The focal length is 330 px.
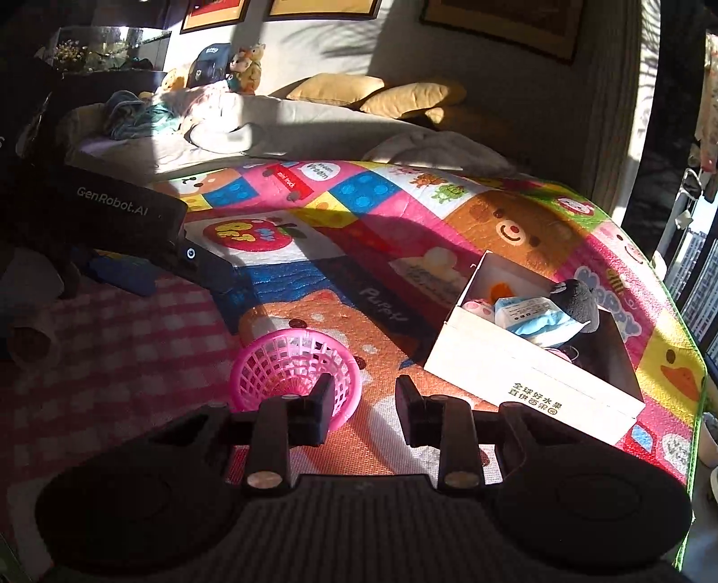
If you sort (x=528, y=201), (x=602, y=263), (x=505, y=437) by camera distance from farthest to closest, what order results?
(x=528, y=201)
(x=602, y=263)
(x=505, y=437)

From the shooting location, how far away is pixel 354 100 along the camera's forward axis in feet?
3.89

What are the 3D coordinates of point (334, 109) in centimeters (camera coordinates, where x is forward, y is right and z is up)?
(120.4, -12.0, 79.1)

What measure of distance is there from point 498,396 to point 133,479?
0.863ft

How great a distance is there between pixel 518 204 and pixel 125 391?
606 millimetres

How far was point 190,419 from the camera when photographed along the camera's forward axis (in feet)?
0.25

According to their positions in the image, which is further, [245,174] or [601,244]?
[245,174]

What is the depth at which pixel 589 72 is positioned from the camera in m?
0.80

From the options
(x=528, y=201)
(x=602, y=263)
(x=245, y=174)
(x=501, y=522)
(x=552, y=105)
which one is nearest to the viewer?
(x=501, y=522)

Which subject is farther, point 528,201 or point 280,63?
point 280,63

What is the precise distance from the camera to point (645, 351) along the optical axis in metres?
0.37

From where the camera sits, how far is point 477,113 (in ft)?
3.38

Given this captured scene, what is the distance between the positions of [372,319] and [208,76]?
1.99 meters

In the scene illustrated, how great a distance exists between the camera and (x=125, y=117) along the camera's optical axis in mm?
1300

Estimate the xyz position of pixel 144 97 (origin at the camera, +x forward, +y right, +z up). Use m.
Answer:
(1.534, -1.437, 1.347)

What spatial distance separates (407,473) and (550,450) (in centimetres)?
15.5

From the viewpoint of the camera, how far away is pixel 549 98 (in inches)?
38.60

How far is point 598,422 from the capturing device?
0.718 feet

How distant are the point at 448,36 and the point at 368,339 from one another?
143.6 centimetres

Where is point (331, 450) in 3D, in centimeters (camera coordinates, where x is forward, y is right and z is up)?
(19.8, -2.0, -9.4)

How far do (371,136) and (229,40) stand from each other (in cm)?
135.3

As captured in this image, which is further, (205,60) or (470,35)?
(205,60)

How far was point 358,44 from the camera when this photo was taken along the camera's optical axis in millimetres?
1243
